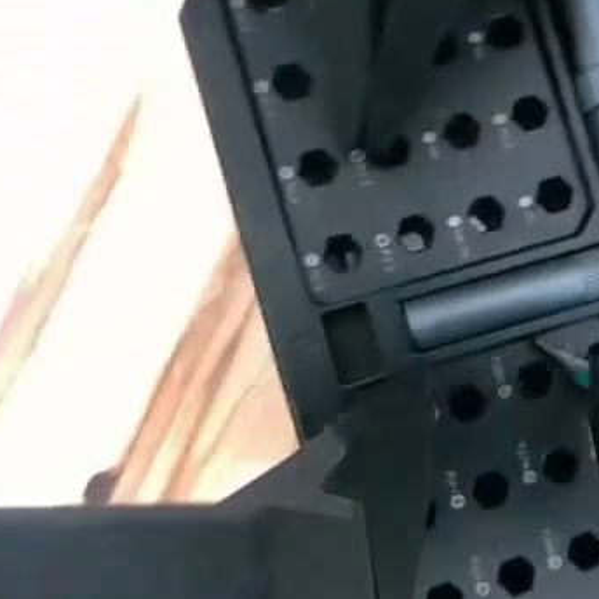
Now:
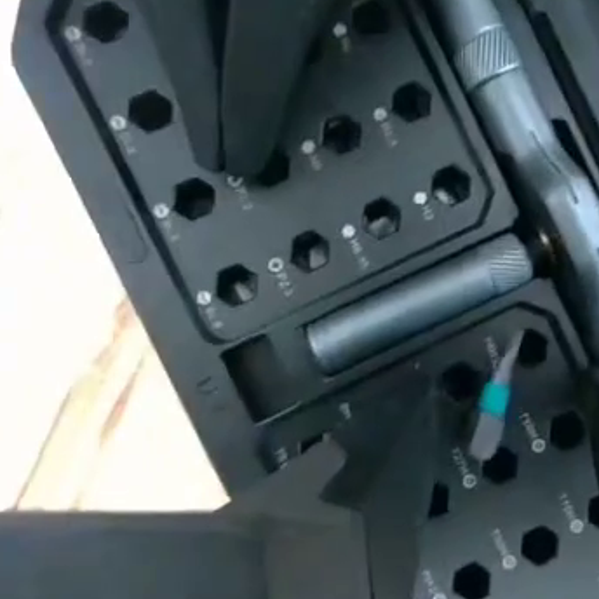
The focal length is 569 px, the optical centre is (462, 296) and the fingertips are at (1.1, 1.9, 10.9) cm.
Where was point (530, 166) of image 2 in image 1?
out of view
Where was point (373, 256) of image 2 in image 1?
[474, 248]
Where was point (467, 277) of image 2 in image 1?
[562, 280]
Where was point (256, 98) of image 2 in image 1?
[397, 86]
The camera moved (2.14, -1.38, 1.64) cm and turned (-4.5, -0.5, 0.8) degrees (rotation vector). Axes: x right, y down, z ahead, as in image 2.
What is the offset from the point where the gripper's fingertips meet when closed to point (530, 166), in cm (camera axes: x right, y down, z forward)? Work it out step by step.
In image 1: out of view, so can't triangulate
Depth: about 10.4 cm
Right of the camera = (x - centre x) * depth / focal length = (530 - 462) * 10.4 / 569 = 1.2 cm
Down from the camera = (y - centre y) * depth / focal length = (166 - 296) * 10.4 / 569 = -2.4 cm
Offset = (right, down, depth) - fingertips = (1.2, -2.4, 10.4) - (1.1, 1.9, 10.9) = (0.1, -4.3, -0.5) cm
Would closing now pinch that exact spot? no
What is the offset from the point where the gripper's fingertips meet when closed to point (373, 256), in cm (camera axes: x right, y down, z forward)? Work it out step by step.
In image 1: (474, 248)
Lens distortion: small
Corrected for the turn = (474, 248) rotated by (4.5, 0.5, -0.8) degrees = (478, 202)
Shift in x = 478 - 373 = 105 px
Pixels from centre = 478 - 462 = 16 px
Depth = (focal length * move right - pixels from centre * move ahead) / shift = (569 * 2.14 - 16 * 1.64) / 105 = (1217.66 - 26.24) / 105 = 1191.42 / 105 = 11.3 cm
Right of the camera = (x - centre x) * depth / focal length = (373 - 462) * 11.3 / 569 = -1.8 cm
Down from the camera = (y - centre y) * depth / focal length = (256 - 296) * 11.3 / 569 = -0.8 cm
Offset = (right, down, depth) - fingertips = (-1.8, -0.8, 11.3) - (1.1, 1.9, 10.9) = (-2.9, -2.7, 0.4) cm
Would closing now pinch that exact spot? no
